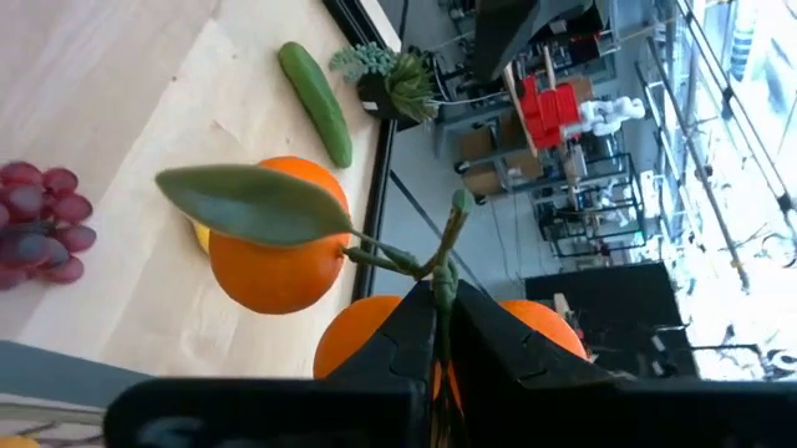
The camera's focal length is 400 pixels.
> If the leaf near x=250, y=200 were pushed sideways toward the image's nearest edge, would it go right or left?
Left.
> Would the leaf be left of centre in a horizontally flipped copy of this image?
No.
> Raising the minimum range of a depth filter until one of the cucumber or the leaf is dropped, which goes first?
The leaf.
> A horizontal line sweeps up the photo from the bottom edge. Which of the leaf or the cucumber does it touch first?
The leaf.
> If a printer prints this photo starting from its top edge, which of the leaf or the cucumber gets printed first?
The cucumber.
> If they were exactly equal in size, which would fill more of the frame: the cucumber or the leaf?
The leaf.
